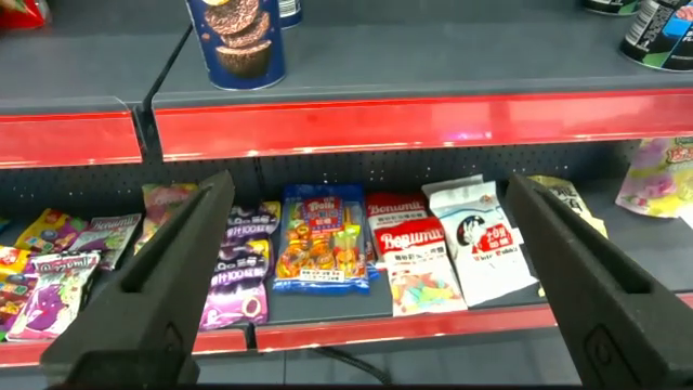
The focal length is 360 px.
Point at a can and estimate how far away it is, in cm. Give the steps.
Pixel: (236, 25)
Endpoints: (201, 47), (280, 38)
Size in the image = sqrt((280 - 201)^2 + (47 - 38)^2) = 80 px
Actual size: about 6.0 cm
Distance from the camera = focal length * actual size / size in the image = 360 * 6.0 / 80 = 27.0 cm
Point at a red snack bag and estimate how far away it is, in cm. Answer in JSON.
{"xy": [395, 209], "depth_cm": 71.8}
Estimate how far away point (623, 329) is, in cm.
7.6
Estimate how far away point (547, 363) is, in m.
0.929
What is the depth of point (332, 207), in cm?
70.1
